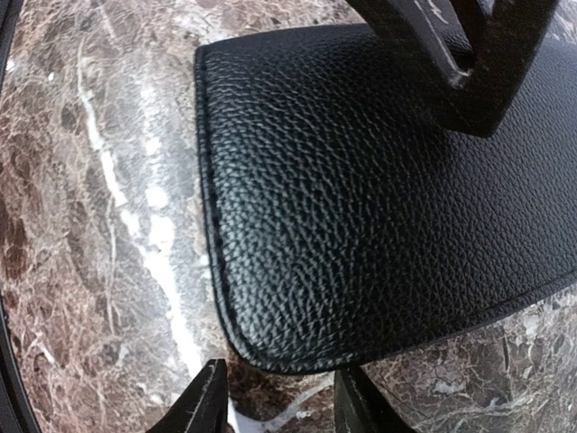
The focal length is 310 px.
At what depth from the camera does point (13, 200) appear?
0.357 feet

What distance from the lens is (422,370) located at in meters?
0.10

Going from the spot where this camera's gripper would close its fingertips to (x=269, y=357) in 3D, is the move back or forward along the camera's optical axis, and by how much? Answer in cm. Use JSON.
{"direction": "back", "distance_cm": 3.3}

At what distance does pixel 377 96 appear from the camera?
0.08 m

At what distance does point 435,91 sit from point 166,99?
9.8cm

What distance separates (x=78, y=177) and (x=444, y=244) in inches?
5.21

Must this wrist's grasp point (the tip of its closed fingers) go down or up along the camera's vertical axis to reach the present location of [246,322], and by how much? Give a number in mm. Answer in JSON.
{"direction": "up", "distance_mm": 30}

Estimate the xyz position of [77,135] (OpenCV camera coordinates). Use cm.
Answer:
(-8.8, -3.5, 11.1)

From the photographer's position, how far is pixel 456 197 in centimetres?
6.7

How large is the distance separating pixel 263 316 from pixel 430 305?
3.7 cm

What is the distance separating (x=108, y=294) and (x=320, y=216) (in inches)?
3.54

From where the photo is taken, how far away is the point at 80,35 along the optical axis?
0.380 ft

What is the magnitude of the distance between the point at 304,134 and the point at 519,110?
6.9 centimetres

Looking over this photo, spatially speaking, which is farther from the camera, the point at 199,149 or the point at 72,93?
the point at 72,93

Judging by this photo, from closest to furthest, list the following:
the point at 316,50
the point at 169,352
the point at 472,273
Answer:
1. the point at 472,273
2. the point at 316,50
3. the point at 169,352

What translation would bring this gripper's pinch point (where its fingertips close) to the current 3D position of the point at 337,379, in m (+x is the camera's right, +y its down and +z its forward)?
(0.020, 0.006, 0.005)

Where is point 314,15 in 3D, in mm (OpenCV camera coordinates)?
(15, -88, 115)

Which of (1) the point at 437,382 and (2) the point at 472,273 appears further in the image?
(1) the point at 437,382

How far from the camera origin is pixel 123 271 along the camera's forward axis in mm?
106

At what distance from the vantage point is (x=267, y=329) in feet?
0.20

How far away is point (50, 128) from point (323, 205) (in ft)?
0.42

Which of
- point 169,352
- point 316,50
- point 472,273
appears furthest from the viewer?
point 169,352

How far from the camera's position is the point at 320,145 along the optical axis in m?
0.07

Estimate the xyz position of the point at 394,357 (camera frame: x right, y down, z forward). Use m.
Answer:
(0.043, 0.053, 0.103)

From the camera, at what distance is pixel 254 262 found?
66 millimetres

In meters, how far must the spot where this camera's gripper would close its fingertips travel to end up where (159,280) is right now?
0.06

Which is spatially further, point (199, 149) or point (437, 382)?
point (437, 382)
